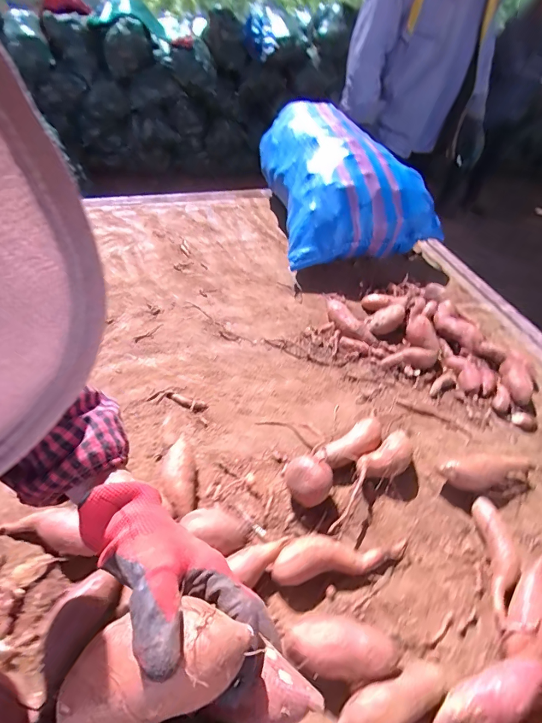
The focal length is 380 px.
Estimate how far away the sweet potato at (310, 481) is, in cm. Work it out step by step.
Edges: (307, 454), (307, 508)
Physical size ≈ 8.1 cm
Size in pixels = 508 − 454 = 54 px
Depth = focal length × physical size ÷ size in pixels = 380 × 8.1 ÷ 54 = 57.0 cm
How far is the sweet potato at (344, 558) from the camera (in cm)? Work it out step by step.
Edges: (269, 566), (406, 544)
Physical size ≈ 19.1 cm
Size in pixels = √((406 − 269)² + (566 − 544)²) = 139 px
Depth = focal length × physical size ÷ size in pixels = 380 × 19.1 ÷ 139 = 52.2 cm
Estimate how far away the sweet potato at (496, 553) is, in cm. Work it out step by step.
Edges: (476, 498), (505, 626)
Physical size ≈ 18.4 cm
Size in pixels = √((505 − 476)² + (626 − 498)²) = 131 px
Depth = focal length × physical size ÷ size in pixels = 380 × 18.4 ÷ 131 = 53.4 cm
